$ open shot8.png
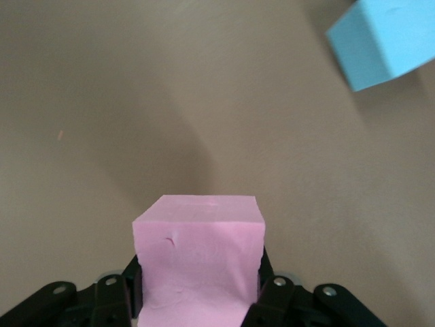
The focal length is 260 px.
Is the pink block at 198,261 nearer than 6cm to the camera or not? no
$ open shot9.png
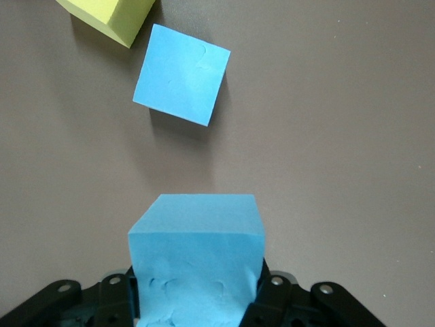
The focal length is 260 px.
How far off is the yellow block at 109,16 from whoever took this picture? Roughly 19.1cm from the viewpoint.
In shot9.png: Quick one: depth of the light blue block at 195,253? I'd estimate 11.5cm.
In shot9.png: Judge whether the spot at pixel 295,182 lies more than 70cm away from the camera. no
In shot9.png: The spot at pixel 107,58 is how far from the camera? Its depth is about 25.1cm.
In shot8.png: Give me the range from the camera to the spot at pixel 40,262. It's about 26.9cm away.
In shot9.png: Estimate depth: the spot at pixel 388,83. It's 26.8cm away.
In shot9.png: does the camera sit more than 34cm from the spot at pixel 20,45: no
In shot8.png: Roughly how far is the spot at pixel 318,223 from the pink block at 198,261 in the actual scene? 17.0cm
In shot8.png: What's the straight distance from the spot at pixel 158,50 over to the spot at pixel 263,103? My estimate is 11.0cm.
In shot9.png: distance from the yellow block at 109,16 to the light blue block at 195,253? I'd say 18.0cm.
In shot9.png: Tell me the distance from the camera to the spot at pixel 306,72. That's 26.2cm.
